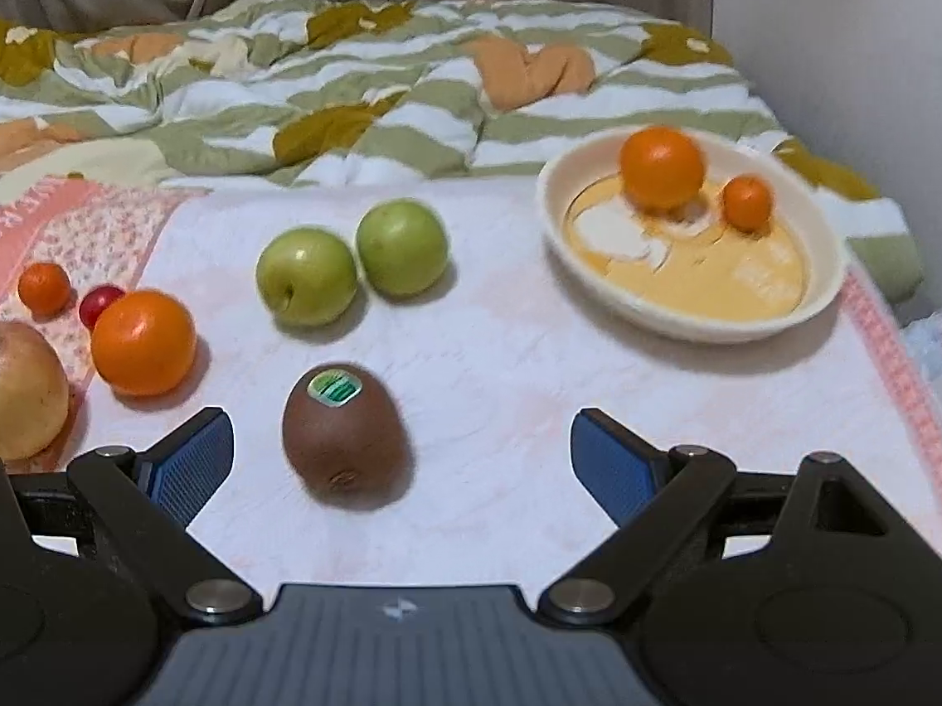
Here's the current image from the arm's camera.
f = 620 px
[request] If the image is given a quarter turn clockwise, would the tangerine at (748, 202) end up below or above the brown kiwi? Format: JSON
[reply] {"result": "below"}
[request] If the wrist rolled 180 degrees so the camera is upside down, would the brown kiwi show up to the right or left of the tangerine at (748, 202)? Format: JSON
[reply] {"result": "right"}
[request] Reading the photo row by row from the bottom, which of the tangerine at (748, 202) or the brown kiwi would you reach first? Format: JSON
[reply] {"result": "the brown kiwi"}
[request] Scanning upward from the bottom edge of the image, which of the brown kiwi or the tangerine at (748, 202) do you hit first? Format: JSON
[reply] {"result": "the brown kiwi"}
